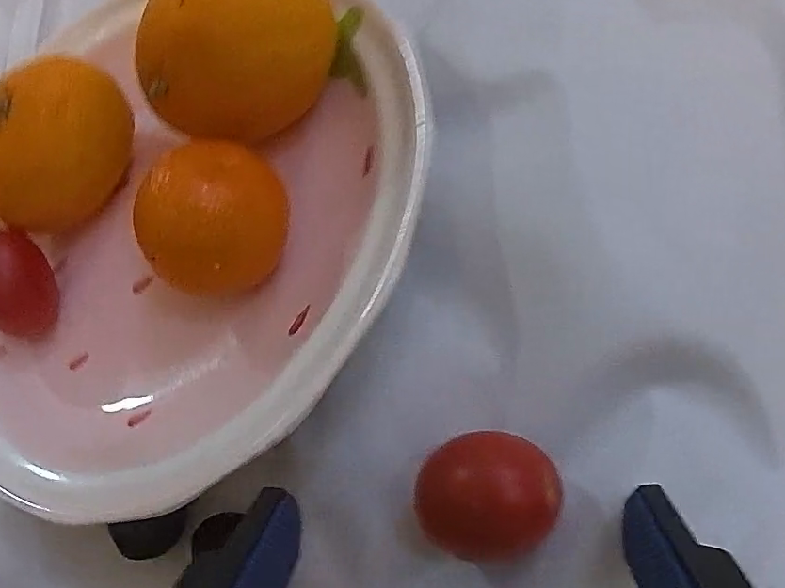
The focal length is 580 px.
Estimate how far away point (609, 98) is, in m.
0.15
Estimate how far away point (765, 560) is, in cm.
11.5
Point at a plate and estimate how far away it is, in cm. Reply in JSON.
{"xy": [152, 389], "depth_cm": 15.5}
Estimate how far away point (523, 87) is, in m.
0.15
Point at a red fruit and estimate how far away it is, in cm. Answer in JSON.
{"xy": [487, 500], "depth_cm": 11.3}
